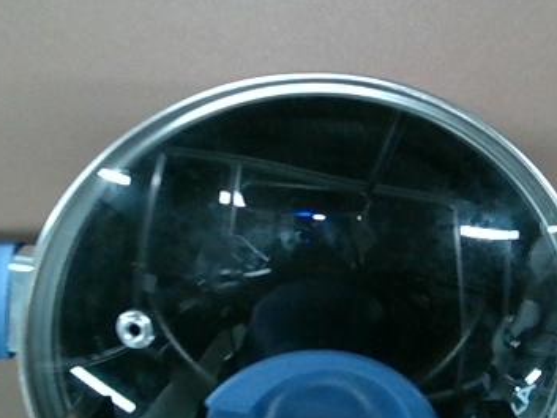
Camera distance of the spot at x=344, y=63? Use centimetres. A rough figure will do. Somewhere near 25 cm.
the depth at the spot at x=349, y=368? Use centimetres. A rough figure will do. That's 15 cm.
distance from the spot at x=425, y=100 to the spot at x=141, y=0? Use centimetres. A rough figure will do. Roughly 13 cm.
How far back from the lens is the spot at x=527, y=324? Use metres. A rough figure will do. Roughly 0.20 m.
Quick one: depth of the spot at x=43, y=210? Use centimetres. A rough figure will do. It's 27 cm away.
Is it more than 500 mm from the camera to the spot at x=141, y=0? No.
